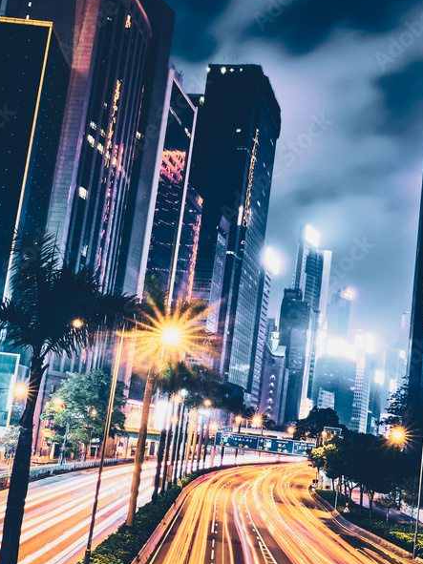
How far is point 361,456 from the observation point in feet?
193

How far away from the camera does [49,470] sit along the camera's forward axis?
230 feet

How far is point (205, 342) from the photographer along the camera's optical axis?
196 feet

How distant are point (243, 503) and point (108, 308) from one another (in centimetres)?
5451

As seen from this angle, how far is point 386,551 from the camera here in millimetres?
44064

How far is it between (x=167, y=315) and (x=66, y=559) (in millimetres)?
17798

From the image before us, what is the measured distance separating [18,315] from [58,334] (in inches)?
52.0

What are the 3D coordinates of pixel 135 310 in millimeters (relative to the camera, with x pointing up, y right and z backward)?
(-939, -2361, -17289)

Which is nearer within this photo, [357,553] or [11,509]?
[11,509]

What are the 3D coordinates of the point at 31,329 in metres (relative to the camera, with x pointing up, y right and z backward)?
(-1.44, -5.22, -16.23)

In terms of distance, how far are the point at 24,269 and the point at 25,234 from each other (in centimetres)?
132

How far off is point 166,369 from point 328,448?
1174 inches

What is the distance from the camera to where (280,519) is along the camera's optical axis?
55.4 meters

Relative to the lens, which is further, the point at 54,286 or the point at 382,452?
the point at 382,452

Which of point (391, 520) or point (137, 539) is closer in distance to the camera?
point (137, 539)

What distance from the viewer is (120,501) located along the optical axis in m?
55.0

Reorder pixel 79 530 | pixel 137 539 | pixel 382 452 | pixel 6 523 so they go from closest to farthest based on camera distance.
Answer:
pixel 6 523, pixel 137 539, pixel 79 530, pixel 382 452

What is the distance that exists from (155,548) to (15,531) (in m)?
23.9

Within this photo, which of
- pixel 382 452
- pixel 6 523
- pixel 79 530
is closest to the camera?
pixel 6 523

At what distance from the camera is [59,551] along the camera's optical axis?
32.4 m

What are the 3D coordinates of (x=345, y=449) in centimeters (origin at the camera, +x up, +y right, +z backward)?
(-2046, 1633, -6459)

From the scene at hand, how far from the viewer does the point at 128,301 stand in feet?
56.6

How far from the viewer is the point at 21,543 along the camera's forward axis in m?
34.0
